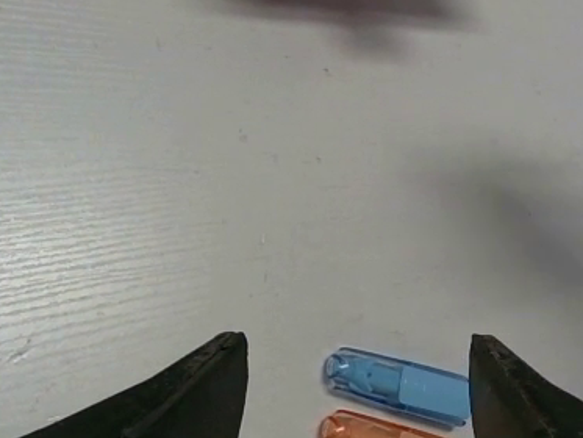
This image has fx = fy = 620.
Q: the blue pen at pixel <408, 388> less than 3 inches from the end effector fingertips
True or false?
A: false
